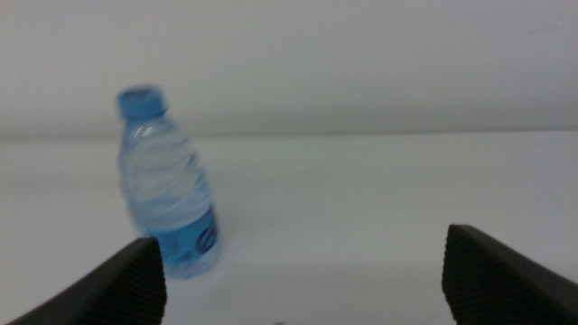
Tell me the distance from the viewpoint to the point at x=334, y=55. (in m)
0.587 metres.
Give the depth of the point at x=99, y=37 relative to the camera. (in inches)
About 22.6 inches.
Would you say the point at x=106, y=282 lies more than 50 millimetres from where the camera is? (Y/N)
Y.
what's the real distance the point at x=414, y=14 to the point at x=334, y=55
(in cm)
About 11.9 centimetres apart.
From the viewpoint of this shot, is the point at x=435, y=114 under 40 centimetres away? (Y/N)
N.
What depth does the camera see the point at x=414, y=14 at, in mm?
Estimated at 555 millimetres.
